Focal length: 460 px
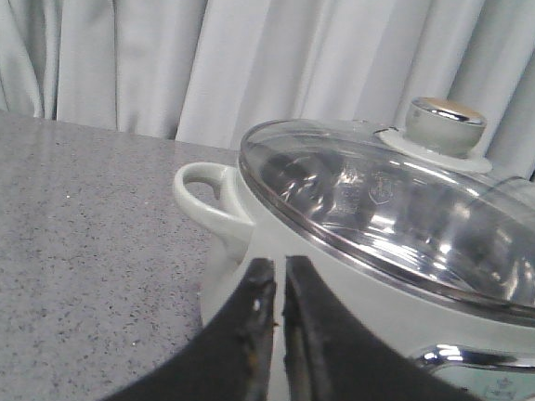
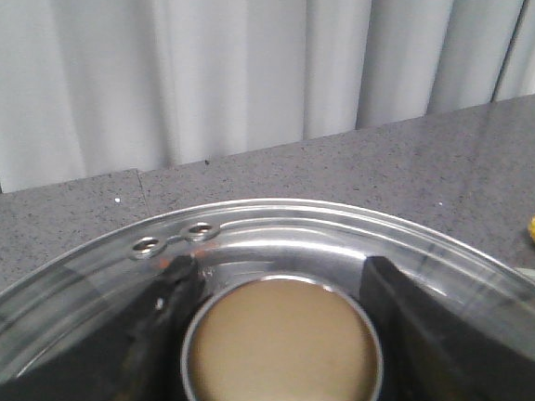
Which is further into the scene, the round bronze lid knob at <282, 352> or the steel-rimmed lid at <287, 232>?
The steel-rimmed lid.
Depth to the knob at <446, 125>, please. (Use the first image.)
26 cm.
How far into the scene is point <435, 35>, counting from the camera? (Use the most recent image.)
55 cm.
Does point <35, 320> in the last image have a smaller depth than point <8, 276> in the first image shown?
Yes.
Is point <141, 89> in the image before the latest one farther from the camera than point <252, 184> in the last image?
Yes.
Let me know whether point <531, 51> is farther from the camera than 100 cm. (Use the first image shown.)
No.
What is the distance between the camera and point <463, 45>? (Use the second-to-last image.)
67 cm.
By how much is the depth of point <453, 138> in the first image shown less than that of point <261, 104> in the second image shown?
24 cm.
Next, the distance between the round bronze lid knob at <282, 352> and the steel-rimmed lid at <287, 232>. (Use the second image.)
13 cm.
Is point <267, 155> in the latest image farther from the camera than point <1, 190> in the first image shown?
Yes.
